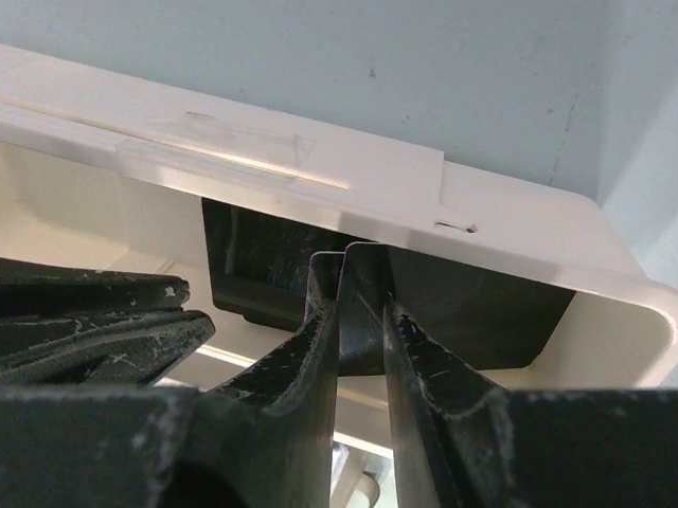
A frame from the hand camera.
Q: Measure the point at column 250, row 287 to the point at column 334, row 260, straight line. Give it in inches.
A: about 1.8 inches
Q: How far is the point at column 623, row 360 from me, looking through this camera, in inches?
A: about 5.0 inches
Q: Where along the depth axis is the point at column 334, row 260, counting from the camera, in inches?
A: about 6.0 inches
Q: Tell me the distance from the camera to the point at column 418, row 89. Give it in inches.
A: about 5.9 inches
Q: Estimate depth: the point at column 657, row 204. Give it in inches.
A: about 5.8 inches
